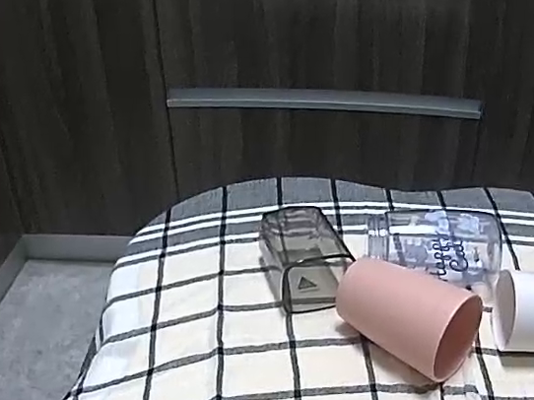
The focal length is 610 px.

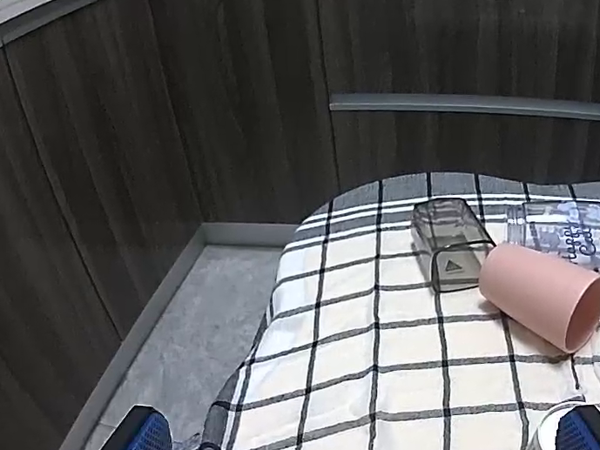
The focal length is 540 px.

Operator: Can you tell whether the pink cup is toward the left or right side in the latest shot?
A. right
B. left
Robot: A
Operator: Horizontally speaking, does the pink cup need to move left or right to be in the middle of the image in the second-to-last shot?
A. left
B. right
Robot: A
